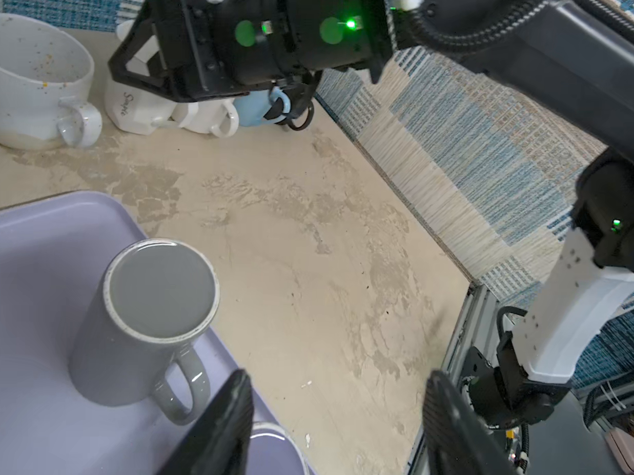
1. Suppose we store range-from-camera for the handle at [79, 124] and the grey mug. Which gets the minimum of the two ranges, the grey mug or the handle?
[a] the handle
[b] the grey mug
b
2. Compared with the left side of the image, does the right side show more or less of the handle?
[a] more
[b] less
b
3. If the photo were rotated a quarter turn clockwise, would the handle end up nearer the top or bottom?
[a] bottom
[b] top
b
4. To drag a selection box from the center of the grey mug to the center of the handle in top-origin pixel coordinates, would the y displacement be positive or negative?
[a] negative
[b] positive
a
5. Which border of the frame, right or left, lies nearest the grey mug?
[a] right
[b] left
b
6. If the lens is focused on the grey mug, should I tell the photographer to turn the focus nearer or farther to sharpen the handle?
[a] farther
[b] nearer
a
